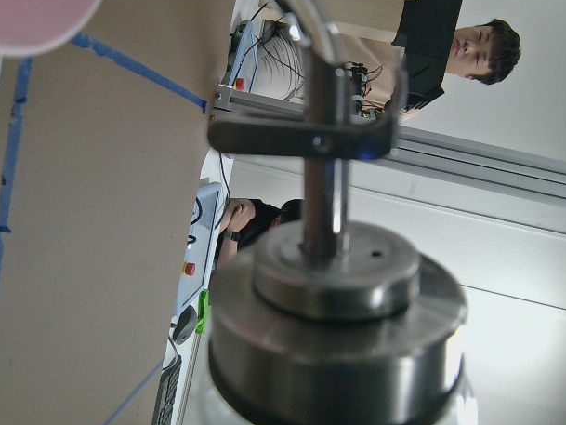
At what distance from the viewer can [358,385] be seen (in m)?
0.118

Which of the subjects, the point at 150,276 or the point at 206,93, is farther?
the point at 206,93

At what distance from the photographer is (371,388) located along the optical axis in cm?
11.8

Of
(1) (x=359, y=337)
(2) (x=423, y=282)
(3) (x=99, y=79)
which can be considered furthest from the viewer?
(3) (x=99, y=79)

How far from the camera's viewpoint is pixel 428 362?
0.404ft

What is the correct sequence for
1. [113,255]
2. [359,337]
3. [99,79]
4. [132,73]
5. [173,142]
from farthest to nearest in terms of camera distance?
[173,142], [113,255], [132,73], [99,79], [359,337]

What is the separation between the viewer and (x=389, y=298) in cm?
13.0

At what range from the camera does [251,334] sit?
0.428ft

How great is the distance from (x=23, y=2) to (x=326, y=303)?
10.6cm

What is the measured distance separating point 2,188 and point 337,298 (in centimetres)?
22.6

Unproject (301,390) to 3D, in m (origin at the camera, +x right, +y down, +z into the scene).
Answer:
(0.005, 0.050, 0.121)

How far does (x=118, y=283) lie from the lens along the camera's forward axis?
17.75 inches

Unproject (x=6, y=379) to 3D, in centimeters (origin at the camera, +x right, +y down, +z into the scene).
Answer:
(-19.4, 11.7, 30.0)

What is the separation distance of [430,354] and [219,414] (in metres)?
0.070

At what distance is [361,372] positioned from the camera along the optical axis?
118mm

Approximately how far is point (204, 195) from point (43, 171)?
702 millimetres

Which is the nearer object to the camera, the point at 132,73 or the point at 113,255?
the point at 132,73

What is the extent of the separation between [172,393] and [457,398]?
3.810 ft

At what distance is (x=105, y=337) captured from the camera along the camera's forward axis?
448mm

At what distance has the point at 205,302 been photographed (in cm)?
132.0

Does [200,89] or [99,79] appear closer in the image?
[99,79]

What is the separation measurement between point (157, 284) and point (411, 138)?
0.396 metres

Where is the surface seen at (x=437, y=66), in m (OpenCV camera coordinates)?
(0.423, -0.401, 1.176)
